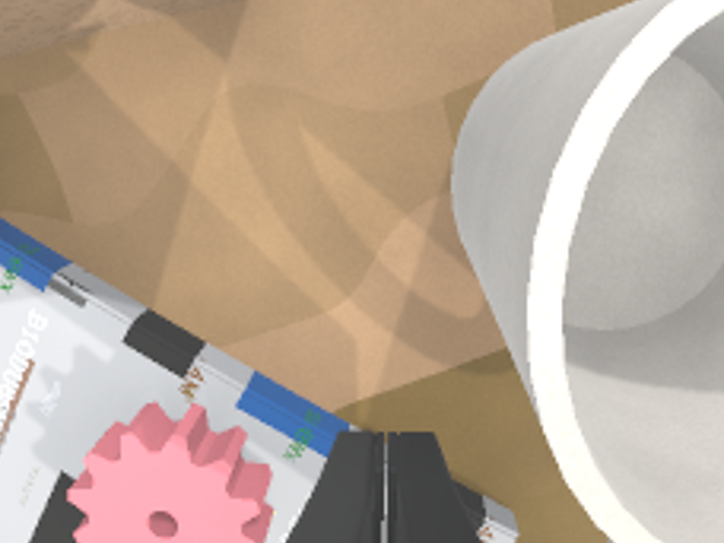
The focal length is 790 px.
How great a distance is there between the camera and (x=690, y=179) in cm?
15.3

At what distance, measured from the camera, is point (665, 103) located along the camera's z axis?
0.150 meters

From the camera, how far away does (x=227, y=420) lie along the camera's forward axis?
16.0 centimetres

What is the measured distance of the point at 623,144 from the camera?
152 millimetres

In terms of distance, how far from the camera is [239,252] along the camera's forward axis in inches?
6.47

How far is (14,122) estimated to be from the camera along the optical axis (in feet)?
0.526

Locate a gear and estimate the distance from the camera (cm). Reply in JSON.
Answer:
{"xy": [182, 490], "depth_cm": 14.7}

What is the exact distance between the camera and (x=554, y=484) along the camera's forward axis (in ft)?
0.566

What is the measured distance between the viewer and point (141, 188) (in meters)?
0.162
